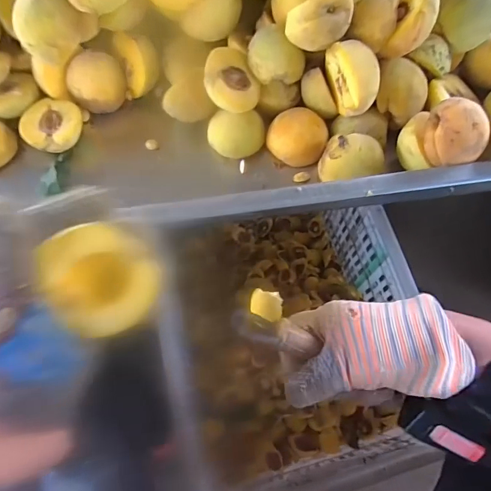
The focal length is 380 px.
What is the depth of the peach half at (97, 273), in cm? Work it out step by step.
Opposite edges: (34, 280), (162, 280)
Actual span ≈ 8.0 cm
Span in pixels = 162 - 34 = 128 px
Depth = focal length · actual span / span in pixels = 380 · 8.0 / 128 = 23.8 cm
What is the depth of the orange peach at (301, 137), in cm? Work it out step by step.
Opposite edges: (265, 137), (328, 137)
Actual span ≈ 6.9 cm
Span in pixels = 328 - 265 = 63 px
Depth = focal length · actual span / span in pixels = 380 · 6.9 / 63 = 41.6 cm
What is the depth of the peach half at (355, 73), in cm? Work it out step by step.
Opposite edges: (351, 39), (351, 116)
Actual span ≈ 7.9 cm
Span in pixels = 116 - 39 = 77 px
Depth = focal length · actual span / span in pixels = 380 · 7.9 / 77 = 39.0 cm
